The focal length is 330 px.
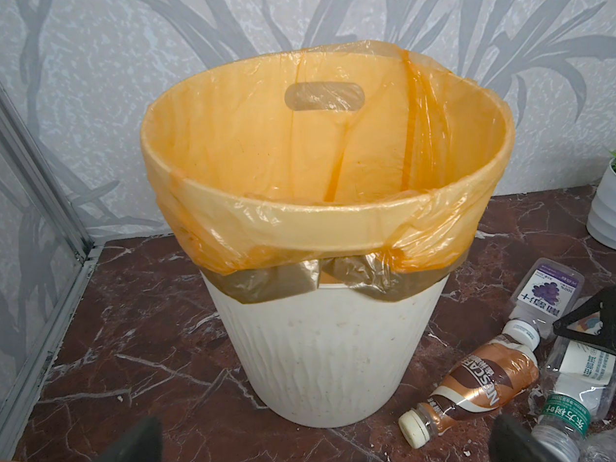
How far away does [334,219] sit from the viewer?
0.529 ft

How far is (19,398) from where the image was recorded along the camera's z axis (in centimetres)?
42.2

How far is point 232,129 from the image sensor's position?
360 mm

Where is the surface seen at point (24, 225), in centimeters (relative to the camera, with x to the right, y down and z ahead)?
(-43.4, -0.6, 53.1)

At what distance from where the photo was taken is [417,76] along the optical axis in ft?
1.036

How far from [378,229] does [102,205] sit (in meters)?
0.598

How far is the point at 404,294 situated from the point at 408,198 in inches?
2.72

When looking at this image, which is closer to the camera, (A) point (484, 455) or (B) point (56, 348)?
(A) point (484, 455)

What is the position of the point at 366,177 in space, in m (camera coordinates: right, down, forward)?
(0.073, -0.060, 0.407)

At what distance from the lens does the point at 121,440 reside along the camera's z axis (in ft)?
0.270

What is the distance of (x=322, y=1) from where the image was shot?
1.551 ft

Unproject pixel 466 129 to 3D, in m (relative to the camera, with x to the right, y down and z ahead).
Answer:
(0.137, -0.081, 0.281)

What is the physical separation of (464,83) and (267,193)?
23.8cm

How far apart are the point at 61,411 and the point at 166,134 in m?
0.343

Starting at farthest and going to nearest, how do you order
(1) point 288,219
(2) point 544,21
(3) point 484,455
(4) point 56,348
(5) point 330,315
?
1. (2) point 544,21
2. (4) point 56,348
3. (3) point 484,455
4. (5) point 330,315
5. (1) point 288,219

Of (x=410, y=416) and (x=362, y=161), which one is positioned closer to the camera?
(x=410, y=416)

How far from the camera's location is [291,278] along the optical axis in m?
0.187

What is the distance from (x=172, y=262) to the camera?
565mm

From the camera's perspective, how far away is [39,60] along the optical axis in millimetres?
472

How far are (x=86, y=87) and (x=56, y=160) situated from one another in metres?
0.134

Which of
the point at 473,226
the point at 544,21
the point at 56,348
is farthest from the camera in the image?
the point at 544,21

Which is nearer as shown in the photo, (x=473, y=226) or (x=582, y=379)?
(x=473, y=226)

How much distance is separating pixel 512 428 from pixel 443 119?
0.919 feet
